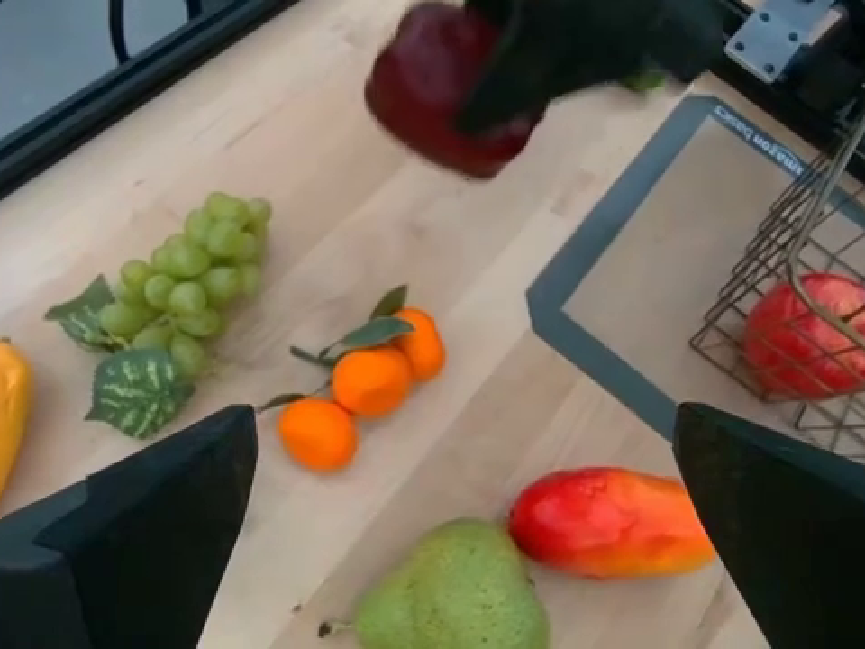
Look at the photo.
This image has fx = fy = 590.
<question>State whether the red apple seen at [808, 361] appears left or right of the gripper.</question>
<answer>Right, I think.</answer>
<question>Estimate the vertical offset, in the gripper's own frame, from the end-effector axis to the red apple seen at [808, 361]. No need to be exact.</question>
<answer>The gripper should go 8 cm down.</answer>
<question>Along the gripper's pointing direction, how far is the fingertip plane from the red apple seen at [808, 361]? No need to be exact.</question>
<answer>That'd be 23 cm.</answer>
